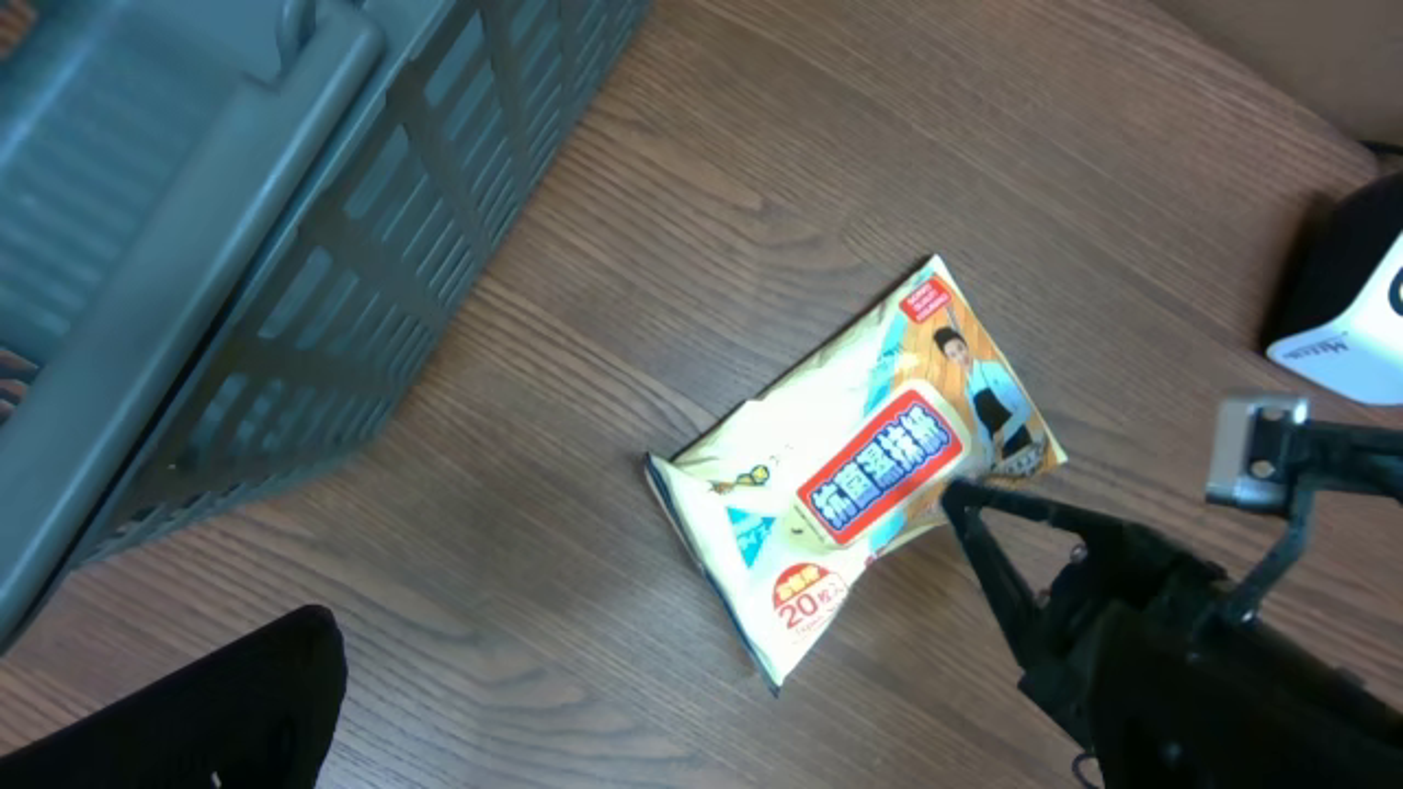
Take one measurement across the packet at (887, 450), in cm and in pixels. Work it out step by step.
Actual size ~ 19.9 cm
Edge pixels: (706, 577), (1008, 367)
Size in pixels = sqrt((1008 - 706)**2 + (577 - 367)**2) = 368 px
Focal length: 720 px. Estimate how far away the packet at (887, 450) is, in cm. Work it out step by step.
Depth = focal length * actual size / size in pixels = 720 * 19.9 / 368 = 38.9 cm
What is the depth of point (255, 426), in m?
0.193
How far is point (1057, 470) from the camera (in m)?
0.418
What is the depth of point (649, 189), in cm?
40.2
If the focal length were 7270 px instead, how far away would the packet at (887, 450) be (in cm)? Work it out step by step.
Depth = focal length * actual size / size in pixels = 7270 * 19.9 / 368 = 393.1 cm
